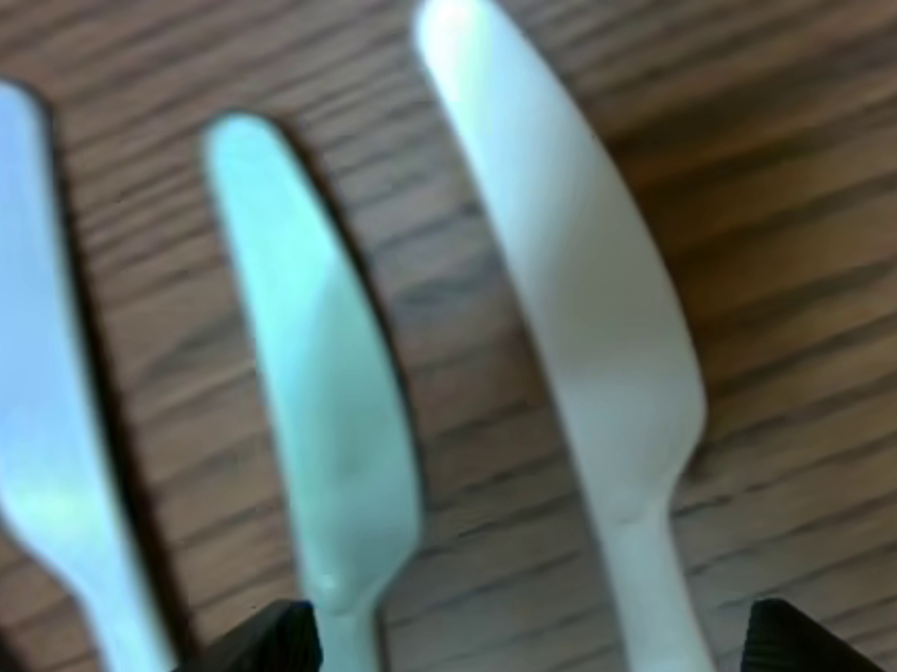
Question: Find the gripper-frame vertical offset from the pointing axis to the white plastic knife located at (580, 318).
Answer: Up 3.5 centimetres

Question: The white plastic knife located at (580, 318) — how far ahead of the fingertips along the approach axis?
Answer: About 3.1 centimetres

